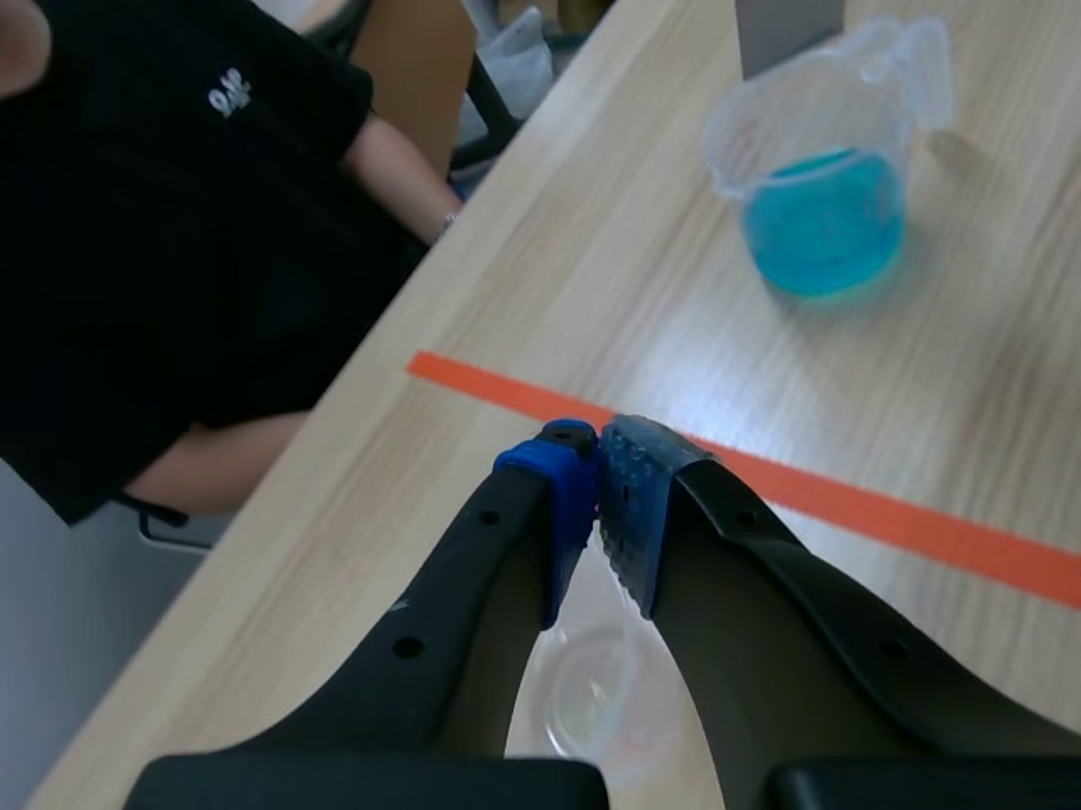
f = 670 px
**Question:** Which is nearer in depth, the blue liquid or the measuring cup at (808,142)?
**Answer:** blue liquid

**Question:** I'd like to know the width of the measuring cup at (808,142). Measure in inches. Digits only.
**Answer:** 4.1

**Question:** Say how far the measuring cup at (808,142) is from the blue liquid at (823,232). Measure in inches. Digits only.
**Answer:** 3.1

